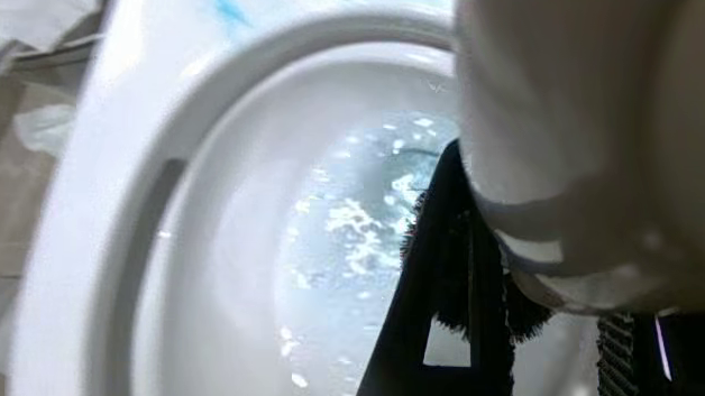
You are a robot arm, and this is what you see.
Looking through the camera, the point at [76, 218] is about 0.45 metres away.
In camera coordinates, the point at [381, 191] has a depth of 0.61 metres.
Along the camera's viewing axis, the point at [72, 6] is 0.58 metres out.
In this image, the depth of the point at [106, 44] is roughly 0.45 metres.
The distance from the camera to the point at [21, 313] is 0.45 metres.
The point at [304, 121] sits 0.54 metres from the camera.
